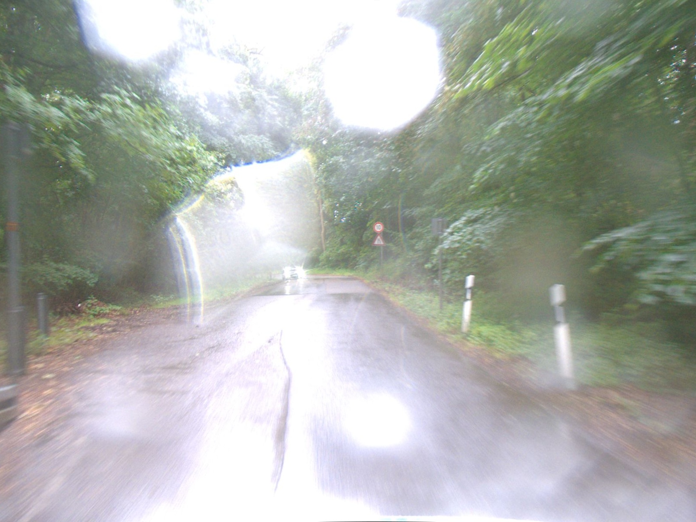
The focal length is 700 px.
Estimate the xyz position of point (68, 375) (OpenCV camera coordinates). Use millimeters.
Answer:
(-3807, 1483, 9740)

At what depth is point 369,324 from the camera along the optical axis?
16.7 meters

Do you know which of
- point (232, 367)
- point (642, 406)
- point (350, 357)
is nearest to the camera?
point (642, 406)

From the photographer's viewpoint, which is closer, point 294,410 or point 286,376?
point 294,410

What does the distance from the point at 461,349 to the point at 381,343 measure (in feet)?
5.17

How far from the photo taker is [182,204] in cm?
2784

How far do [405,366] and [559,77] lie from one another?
4681mm

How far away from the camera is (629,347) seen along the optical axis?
10.6 meters

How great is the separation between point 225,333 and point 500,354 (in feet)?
21.0

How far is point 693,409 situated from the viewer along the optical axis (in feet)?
22.8

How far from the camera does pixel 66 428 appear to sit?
6735mm

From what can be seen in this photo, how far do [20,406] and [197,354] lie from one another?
474cm

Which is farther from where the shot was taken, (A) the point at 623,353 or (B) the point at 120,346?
(B) the point at 120,346

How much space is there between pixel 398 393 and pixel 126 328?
10151 mm

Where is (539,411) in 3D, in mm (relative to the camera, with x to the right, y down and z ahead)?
(1964, 1475, 7163)

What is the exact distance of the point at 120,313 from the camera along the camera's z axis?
71.9ft

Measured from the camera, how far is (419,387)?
27.4 feet

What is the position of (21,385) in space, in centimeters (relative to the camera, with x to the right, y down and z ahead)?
(-410, 149, 901)

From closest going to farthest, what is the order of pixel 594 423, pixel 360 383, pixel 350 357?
pixel 594 423, pixel 360 383, pixel 350 357

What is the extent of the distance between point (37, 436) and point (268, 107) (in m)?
38.7

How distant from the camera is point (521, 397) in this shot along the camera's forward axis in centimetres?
781

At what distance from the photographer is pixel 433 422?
21.6 feet

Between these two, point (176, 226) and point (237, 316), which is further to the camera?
point (176, 226)
